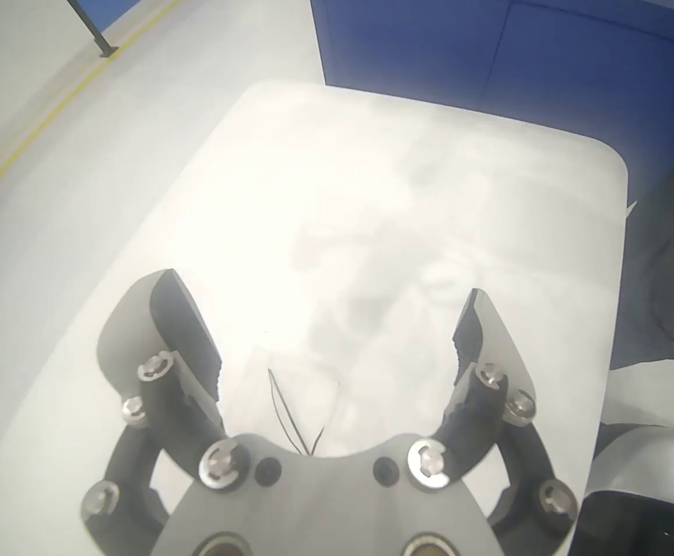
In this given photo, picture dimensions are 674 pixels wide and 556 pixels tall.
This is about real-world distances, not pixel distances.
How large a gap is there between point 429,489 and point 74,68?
337.3 centimetres

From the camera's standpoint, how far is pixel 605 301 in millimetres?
279

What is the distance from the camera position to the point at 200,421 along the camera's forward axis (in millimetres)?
70

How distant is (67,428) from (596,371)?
1.901 ft

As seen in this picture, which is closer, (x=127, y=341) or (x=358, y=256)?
(x=127, y=341)

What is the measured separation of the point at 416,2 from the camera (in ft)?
1.231

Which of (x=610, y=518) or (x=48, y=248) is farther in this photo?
(x=48, y=248)

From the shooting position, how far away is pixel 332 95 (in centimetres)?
45.8

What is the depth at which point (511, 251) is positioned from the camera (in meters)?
0.315

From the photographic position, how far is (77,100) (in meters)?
1.931

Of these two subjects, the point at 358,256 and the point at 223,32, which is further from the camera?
the point at 223,32

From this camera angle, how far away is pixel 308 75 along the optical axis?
161.6 cm

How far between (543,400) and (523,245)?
166 millimetres

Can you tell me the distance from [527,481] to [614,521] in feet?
2.485

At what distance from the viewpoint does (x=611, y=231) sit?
1.005 ft

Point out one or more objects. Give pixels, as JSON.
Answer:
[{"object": "zip tie", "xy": [290, 416]}]

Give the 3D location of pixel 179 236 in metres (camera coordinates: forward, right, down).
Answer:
(0.388, -0.222, -0.059)

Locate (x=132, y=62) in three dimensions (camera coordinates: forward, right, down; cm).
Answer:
(201.1, -158.9, -167.4)
